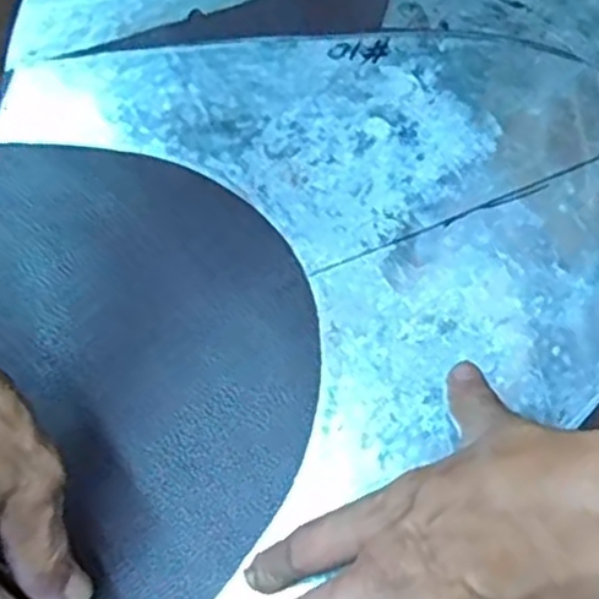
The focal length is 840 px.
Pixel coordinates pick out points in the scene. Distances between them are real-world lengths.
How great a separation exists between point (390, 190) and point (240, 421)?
0.135 m

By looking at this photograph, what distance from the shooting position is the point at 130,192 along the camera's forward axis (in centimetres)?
43.5

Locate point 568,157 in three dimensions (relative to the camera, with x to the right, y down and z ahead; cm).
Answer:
(13.8, -7.3, 41.2)

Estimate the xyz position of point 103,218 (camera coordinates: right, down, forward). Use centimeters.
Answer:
(-9.7, -4.1, 43.1)

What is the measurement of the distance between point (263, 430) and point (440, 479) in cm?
11.3

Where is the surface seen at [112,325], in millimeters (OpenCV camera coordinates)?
(-88, 12, 414)

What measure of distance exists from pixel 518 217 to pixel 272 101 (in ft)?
0.471

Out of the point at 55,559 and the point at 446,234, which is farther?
the point at 446,234

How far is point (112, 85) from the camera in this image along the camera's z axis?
0.454m

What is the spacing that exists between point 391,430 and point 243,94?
19.4 cm

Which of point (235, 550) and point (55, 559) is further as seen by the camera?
point (235, 550)

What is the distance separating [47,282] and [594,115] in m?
0.287

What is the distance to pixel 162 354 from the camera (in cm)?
40.7

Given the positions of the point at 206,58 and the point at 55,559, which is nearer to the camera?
the point at 55,559

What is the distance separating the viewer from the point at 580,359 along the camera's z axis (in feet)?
1.235

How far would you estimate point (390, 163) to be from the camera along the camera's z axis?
423 mm

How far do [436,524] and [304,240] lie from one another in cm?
17.3

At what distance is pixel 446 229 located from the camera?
0.407 metres

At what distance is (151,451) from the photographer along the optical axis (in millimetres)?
388

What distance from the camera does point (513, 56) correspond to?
0.437 metres

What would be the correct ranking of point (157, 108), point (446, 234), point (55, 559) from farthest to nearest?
point (157, 108) → point (446, 234) → point (55, 559)

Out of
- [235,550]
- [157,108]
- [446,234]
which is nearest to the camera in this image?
[235,550]

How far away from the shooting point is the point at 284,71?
446mm
